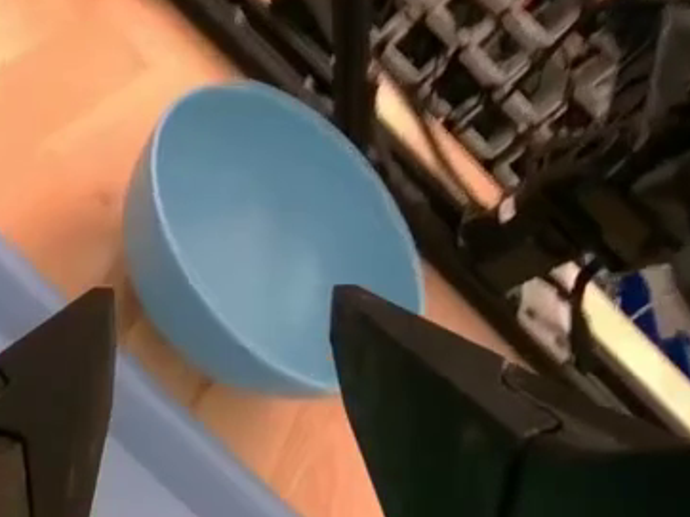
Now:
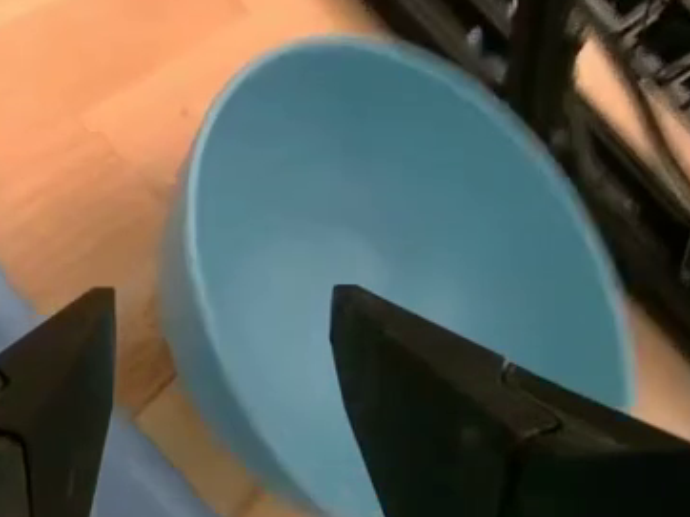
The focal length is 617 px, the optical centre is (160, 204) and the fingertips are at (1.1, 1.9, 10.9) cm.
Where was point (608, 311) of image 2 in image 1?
[413, 269]
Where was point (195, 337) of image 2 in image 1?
[175, 288]
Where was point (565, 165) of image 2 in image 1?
[379, 172]
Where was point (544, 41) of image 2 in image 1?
[353, 83]
